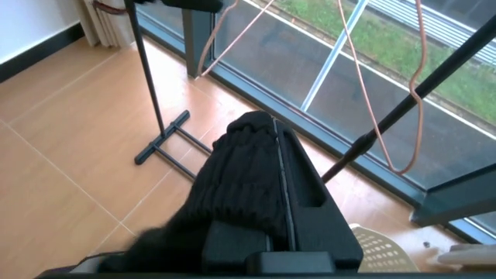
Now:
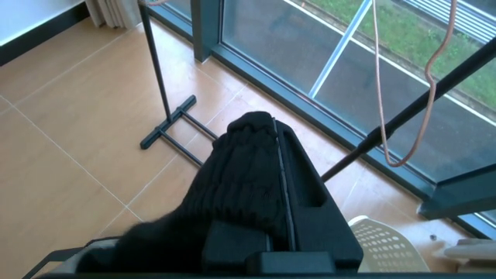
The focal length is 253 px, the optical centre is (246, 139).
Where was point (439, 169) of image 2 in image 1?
[429, 176]
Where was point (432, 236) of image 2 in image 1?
[425, 243]
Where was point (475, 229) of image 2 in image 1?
[466, 235]
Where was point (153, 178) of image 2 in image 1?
[147, 193]
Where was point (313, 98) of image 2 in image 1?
[305, 111]
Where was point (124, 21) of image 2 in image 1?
[118, 40]
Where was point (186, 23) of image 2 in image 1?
[178, 41]
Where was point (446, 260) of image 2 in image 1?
[440, 267]
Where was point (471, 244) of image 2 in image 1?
[463, 249]
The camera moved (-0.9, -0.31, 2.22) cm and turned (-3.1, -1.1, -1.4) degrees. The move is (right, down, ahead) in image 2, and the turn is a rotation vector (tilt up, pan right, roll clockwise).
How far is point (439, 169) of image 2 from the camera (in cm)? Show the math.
Match in image 1: (429, 176)
Lens distortion: small
Without the rotation = (429, 176) rotated by (3.1, 1.1, 1.4) degrees = (434, 167)
Disparity in x = 434 - 439 = -5 px, too small to triangulate
Estimated depth ≈ 114.7 cm
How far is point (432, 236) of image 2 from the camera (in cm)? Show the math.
Match in image 1: (425, 243)
Lens distortion: small
Without the rotation = (425, 243) rotated by (3.1, 1.1, 1.4) degrees = (426, 233)
Disparity in x = 426 - 432 = -6 px, too small to triangulate
Estimated depth ≈ 114.9 cm
